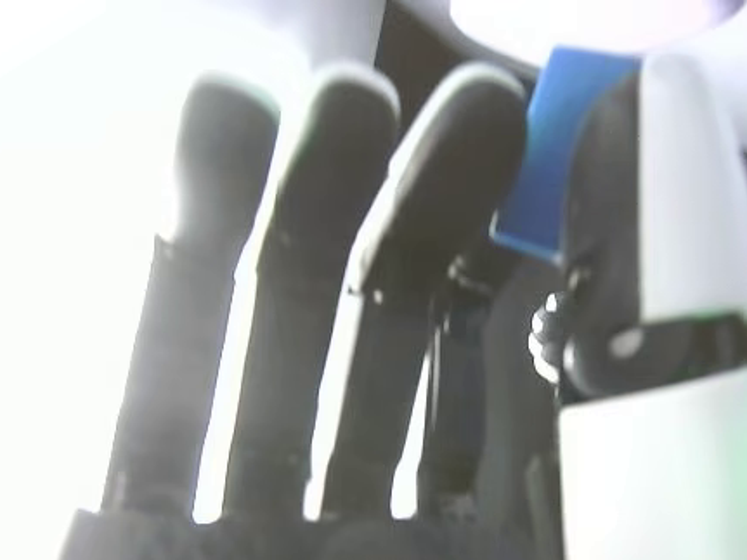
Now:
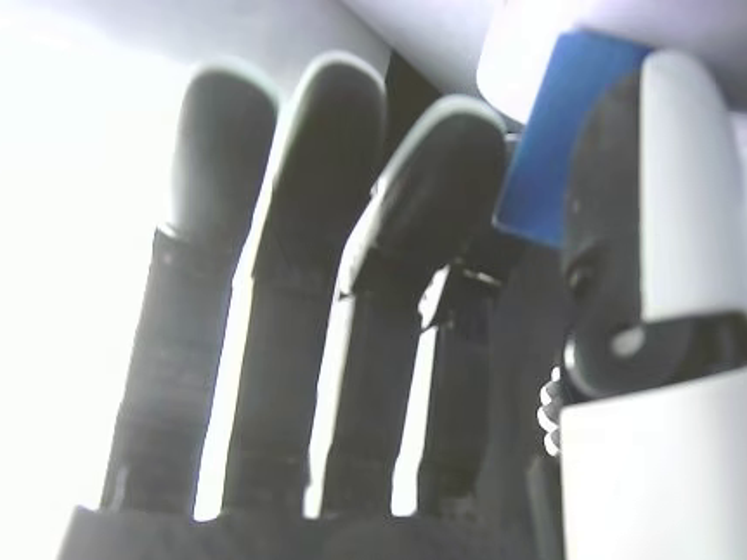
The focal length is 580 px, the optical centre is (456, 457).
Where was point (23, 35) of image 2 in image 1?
out of view
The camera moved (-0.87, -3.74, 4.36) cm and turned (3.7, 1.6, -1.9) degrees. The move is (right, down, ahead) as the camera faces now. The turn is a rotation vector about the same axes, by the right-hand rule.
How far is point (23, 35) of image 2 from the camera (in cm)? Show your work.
Match in image 1: out of view, so can't triangulate
Estimated depth ≈ 30.1 cm
